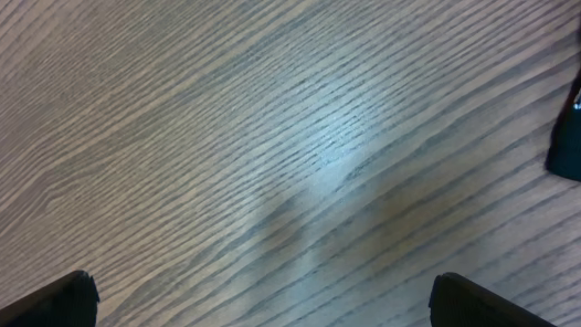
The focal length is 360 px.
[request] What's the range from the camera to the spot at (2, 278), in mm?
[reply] The spot at (2, 278) sits about 245 mm away.
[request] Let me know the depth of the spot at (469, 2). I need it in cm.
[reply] It's about 18.8 cm away.
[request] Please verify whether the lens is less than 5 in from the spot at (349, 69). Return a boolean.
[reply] false
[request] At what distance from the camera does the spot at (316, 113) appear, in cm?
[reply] I'd estimate 20.2 cm.
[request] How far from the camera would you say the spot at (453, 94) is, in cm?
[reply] It's roughly 18.9 cm from the lens.
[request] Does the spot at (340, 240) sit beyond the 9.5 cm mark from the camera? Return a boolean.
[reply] true
